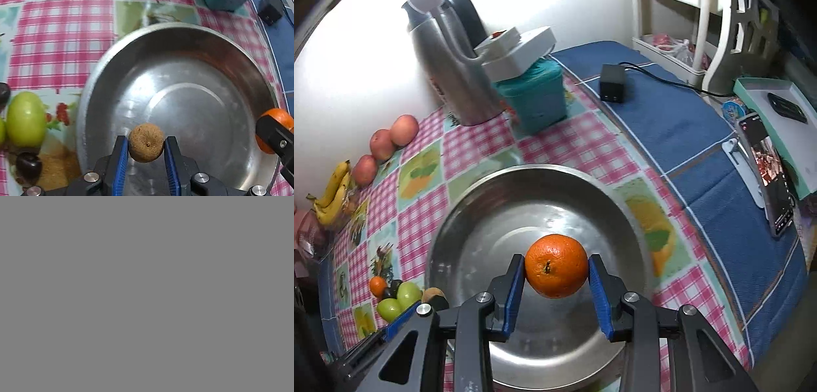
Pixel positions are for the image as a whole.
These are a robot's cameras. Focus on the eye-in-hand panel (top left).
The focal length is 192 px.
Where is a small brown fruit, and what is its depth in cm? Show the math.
Location: (146, 143)
Endpoints: (145, 123), (147, 162)
Size in the image = √((147 - 145)² + (162 - 123)²) = 39 px
Physical size ≈ 2.5 cm
Distance = focal length × physical size / size in the image = 192 × 2.5 / 39 = 12.3 cm
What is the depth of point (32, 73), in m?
0.175
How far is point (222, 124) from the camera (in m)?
0.208
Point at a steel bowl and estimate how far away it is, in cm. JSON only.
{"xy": [109, 71], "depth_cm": 16.8}
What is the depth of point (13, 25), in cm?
18.4
